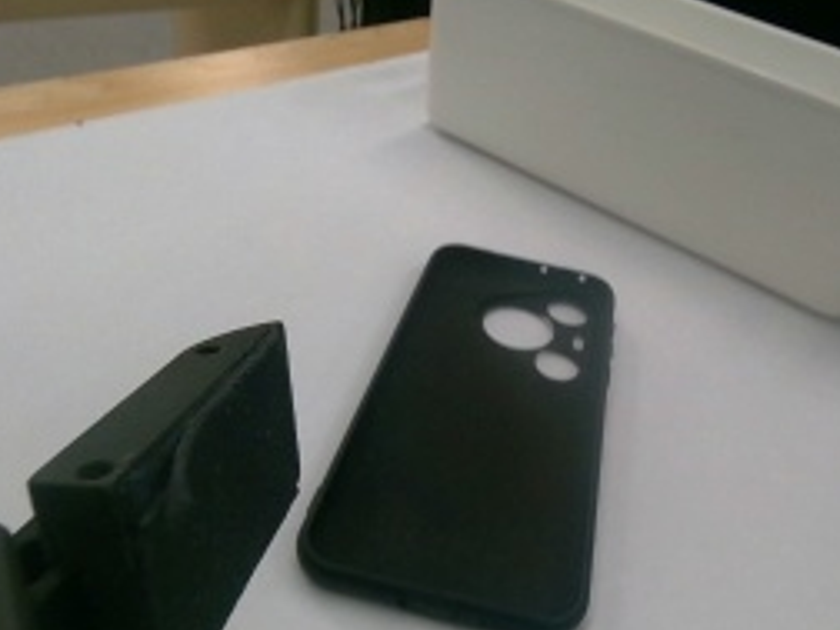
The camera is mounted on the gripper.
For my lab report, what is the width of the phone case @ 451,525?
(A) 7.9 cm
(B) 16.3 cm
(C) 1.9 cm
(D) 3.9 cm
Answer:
(A)
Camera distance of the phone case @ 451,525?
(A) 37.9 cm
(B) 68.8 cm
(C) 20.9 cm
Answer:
(C)
